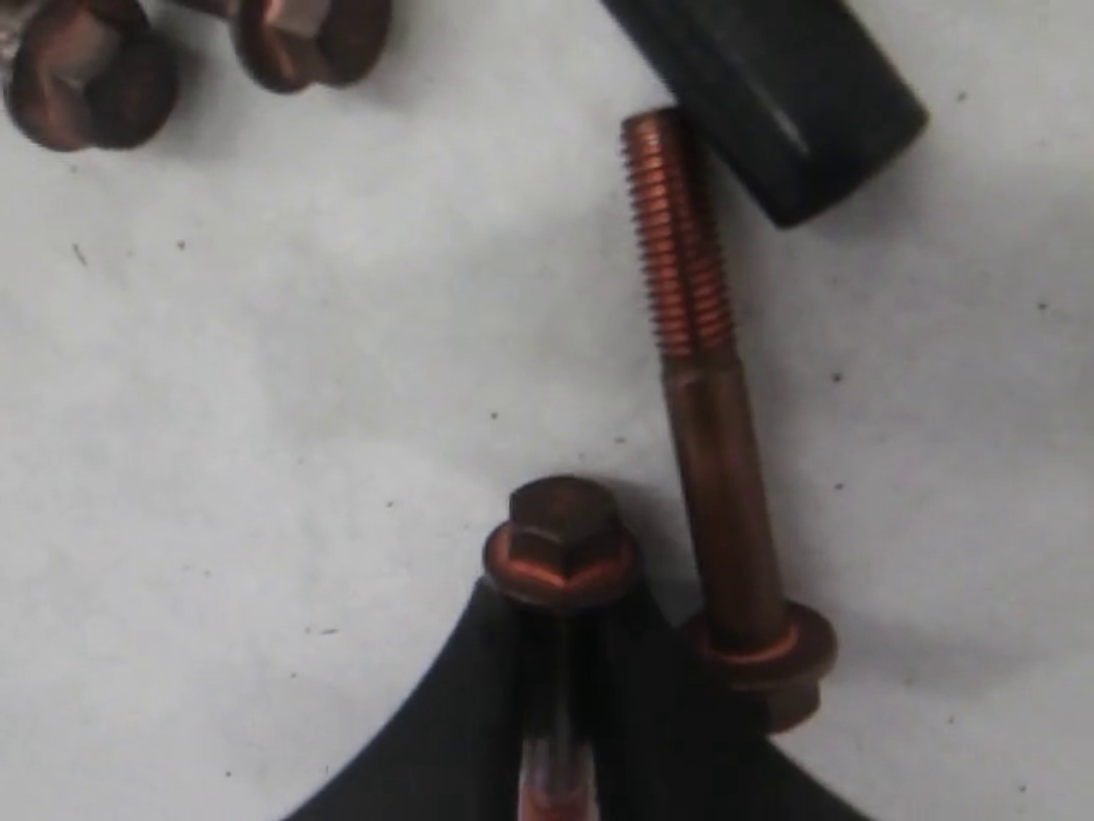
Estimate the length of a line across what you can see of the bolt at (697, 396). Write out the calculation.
Real size ≈ 7.1 cm
Edge pixels: (622, 128), (789, 726)
Apparent size = sqrt((789 - 622)^2 + (726 - 128)^2) = 621 px
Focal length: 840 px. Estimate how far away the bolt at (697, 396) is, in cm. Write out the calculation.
Distance = focal length * real size / apparent size = 840 * 7.1 / 621 = 9.6 cm
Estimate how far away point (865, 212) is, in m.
0.098
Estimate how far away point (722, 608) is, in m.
0.099
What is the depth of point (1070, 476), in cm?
10.3
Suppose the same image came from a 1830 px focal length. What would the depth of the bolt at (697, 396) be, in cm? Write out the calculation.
Distance = focal length * real size / apparent size = 1830 * 7.1 / 621 = 20.9 cm
